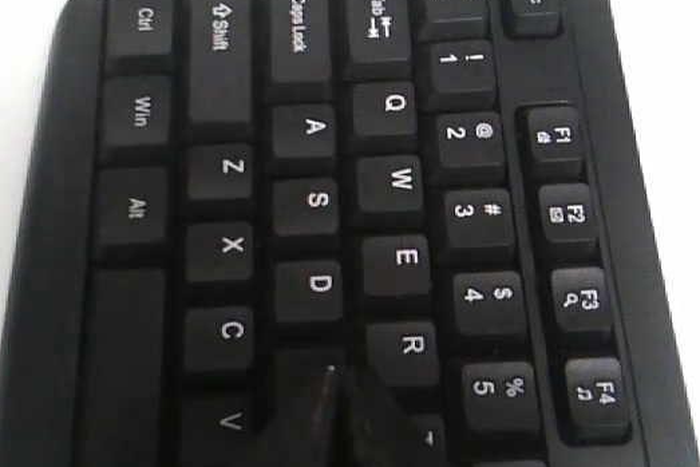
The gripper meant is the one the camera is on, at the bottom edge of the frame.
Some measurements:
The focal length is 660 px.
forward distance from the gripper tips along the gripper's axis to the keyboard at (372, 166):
46 mm
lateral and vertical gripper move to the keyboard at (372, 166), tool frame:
right by 8 mm / up by 42 mm
